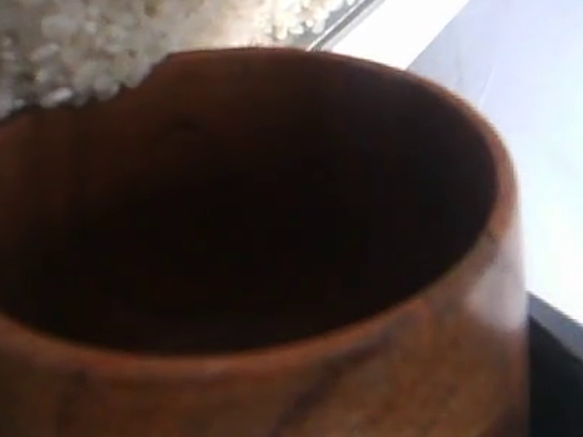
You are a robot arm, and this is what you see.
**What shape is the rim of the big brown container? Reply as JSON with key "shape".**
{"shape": "round"}

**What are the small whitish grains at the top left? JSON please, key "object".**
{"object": "rice"}

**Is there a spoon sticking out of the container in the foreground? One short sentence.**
No, there's no spoon sticking out of it.

**Estimate the distance from the camera to the cup @ (232, 296). Give it in m. Round it.**
About 0.13 metres.

**What's the camera's distance to the spot at (397, 129) (m)? Round it.**
About 0.11 metres.

